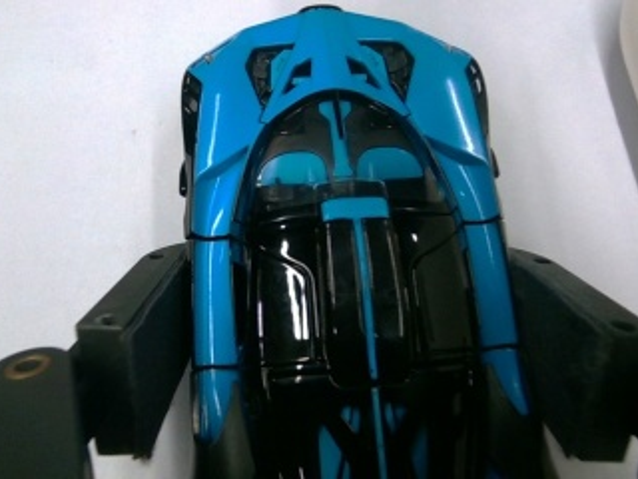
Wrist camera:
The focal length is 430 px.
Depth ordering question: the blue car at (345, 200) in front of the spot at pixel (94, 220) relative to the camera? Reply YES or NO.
YES
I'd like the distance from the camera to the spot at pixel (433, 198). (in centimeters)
8.7 centimeters
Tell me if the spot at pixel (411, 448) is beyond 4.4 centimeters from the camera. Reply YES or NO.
YES
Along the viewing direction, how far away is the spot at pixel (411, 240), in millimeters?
78 millimeters
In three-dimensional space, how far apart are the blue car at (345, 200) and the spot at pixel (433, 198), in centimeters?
2.6 centimeters
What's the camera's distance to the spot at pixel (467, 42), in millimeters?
128 millimeters
